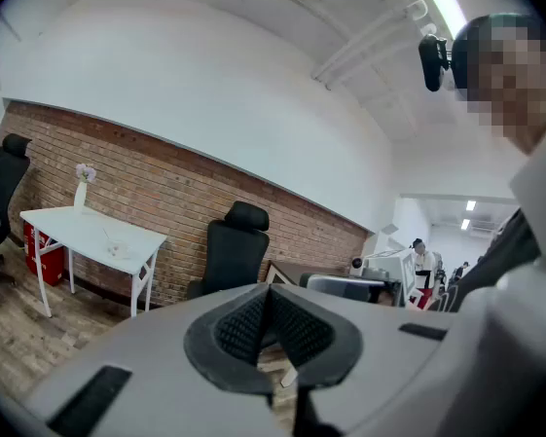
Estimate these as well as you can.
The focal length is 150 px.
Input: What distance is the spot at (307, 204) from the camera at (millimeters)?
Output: 1547 mm, roughly.
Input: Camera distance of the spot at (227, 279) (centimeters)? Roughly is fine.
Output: Somewhere near 113 cm.
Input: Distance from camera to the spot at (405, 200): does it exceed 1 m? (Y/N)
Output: Y
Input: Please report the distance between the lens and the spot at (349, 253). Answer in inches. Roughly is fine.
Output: 80 in or so.
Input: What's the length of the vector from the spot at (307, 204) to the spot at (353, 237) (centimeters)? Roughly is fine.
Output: approx 105 cm
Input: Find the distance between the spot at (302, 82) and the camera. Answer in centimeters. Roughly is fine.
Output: 119 cm.
